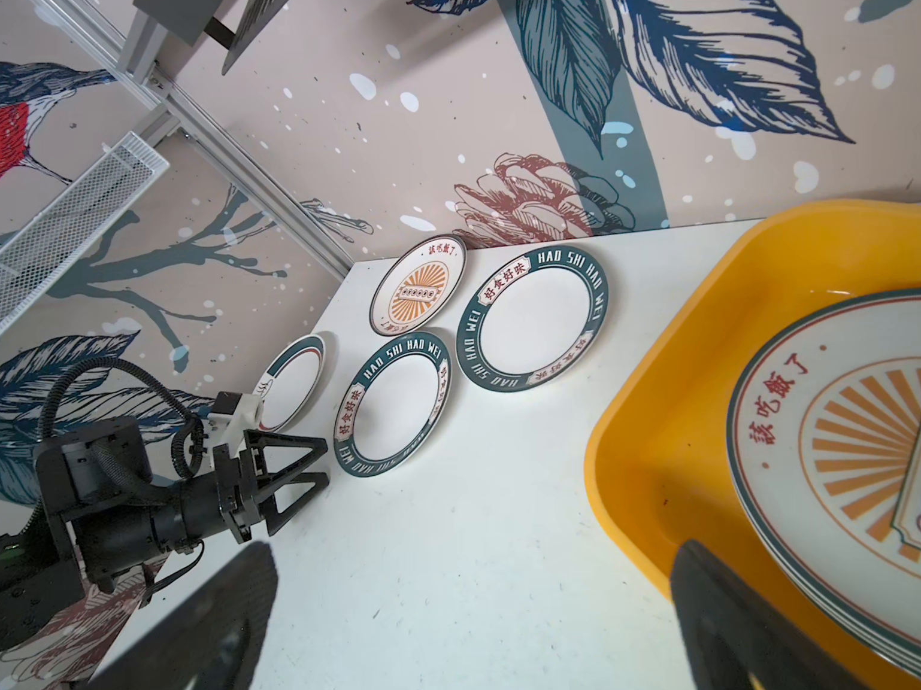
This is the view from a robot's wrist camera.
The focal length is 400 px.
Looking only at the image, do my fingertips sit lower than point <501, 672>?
No.
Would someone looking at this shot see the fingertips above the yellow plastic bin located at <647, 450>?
No.
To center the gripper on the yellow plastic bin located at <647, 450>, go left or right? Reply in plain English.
The answer is right.
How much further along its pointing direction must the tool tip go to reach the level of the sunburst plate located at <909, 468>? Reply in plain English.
That'd be 8.8 cm.
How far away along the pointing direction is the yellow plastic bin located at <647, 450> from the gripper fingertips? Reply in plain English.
Approximately 15.6 cm.
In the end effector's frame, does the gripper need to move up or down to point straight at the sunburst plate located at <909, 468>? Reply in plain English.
In the tool frame, the vertical direction toward the sunburst plate located at <909, 468> is down.
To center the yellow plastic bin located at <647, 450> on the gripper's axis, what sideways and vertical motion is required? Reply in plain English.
Shift 12.5 cm to the right and 11.3 cm down.
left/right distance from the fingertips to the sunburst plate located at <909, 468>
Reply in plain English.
Just about 22.2 cm to the right.
